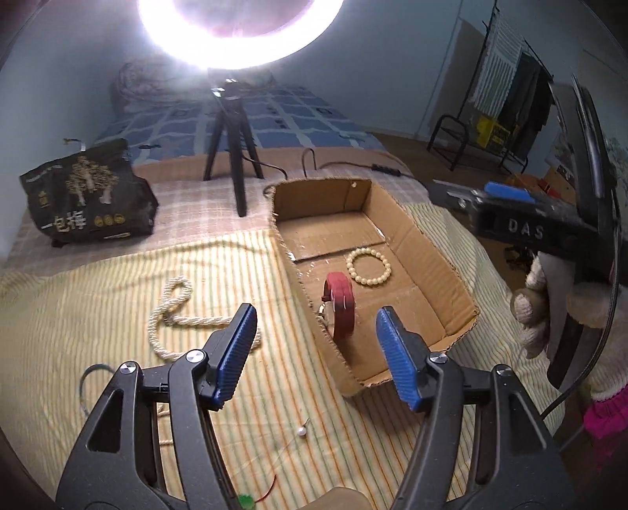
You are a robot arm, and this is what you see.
1. Distance from point 209,219 to point 319,170? Measure in centimetres. Leave out the unit.
25.2
2. How far is point 350,178 from where the picture was taken? Measure in centimetres. Leave out the unit.
35.3
3. What's the z-distance of point 495,157 from the camera? Measure in centimetres. Leave out the unit.
220.1
